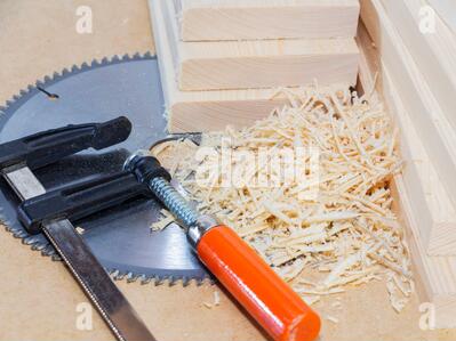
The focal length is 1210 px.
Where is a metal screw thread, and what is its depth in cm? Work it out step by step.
Location: (174, 202)
Endpoints: (152, 179), (194, 222)
Size in pixels = √((194 - 152)² + (222 - 179)²) = 60 px
Physical size ≈ 4.6 cm
Depth = focal length × physical size / size in pixels = 1210 × 4.6 / 60 = 92.8 cm
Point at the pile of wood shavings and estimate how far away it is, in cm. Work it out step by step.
Location: (322, 220)
Endpoints: (172, 143), (409, 264)
Size in pixels = √((409 - 172)² + (264 - 143)²) = 266 px
Physical size ≈ 20.7 cm
Depth = focal length × physical size / size in pixels = 1210 × 20.7 / 266 = 94.2 cm
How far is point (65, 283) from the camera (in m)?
0.892
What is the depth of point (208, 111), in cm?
102.8
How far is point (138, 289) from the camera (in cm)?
88.9
